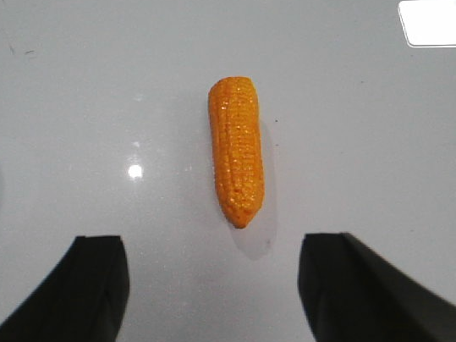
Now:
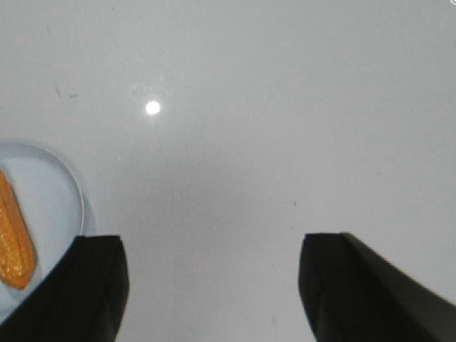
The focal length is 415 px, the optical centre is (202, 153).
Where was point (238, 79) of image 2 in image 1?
[203, 21]
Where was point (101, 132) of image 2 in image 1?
[59, 81]
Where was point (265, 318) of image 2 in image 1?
[257, 236]
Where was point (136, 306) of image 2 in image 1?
hidden
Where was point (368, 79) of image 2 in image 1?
[334, 5]
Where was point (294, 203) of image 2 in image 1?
[275, 120]
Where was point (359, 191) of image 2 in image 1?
[344, 101]
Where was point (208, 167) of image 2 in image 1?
[178, 98]
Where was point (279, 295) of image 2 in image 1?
[271, 210]
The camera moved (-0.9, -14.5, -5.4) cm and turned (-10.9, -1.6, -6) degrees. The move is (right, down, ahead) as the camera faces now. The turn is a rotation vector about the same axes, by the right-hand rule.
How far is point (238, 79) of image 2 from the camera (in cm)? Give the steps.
In image 1: (203, 21)
Lens distortion: small
Without the rotation = (203, 21) rotated by (10.9, 1.6, 6) degrees = (235, -71)
Parallax in y = -71 - 79 = -150 px
Pixels from centre = -71 - 153 = -224 px
Depth = (focal length · move down - pixels from centre · move ahead) / parallax = (415 · (-14.5) - (-224) · (-5.4)) / (-150) = (-6017.5 - 1209.6) / (-150) = -7227.1 / (-150) = 48.2 cm
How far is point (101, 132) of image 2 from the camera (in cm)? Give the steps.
In image 1: (59, 81)
Lens distortion: small
Without the rotation = (59, 81) rotated by (10.9, 1.6, 6) degrees = (77, -18)
Parallax in y = -18 - 132 = -150 px
Pixels from centre = -18 - 153 = -171 px
Depth = (focal length · move down - pixels from centre · move ahead) / parallax = (415 · (-14.5) - (-171) · (-5.4)) / (-150) = (-6017.5 - 923.4) / (-150) = -6940.9 / (-150) = 46.3 cm
